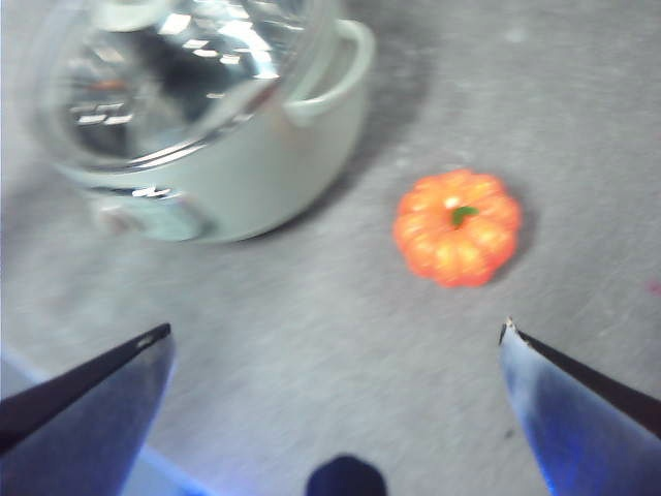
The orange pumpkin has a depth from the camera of 0.305 metres.
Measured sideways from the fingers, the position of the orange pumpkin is 0.079 metres right.
